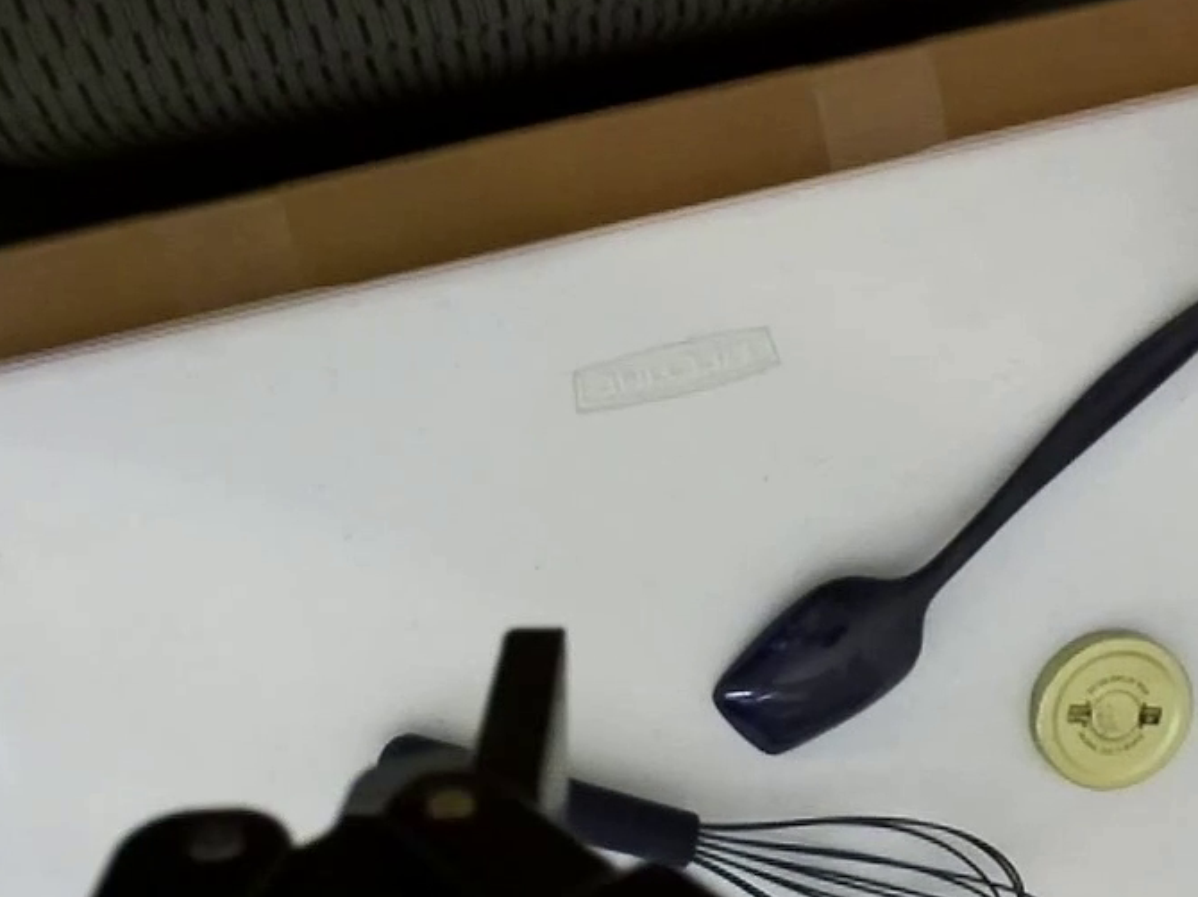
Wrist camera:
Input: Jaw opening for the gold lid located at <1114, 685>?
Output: 6.6 cm
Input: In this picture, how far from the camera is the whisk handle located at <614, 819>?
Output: 50.8 cm
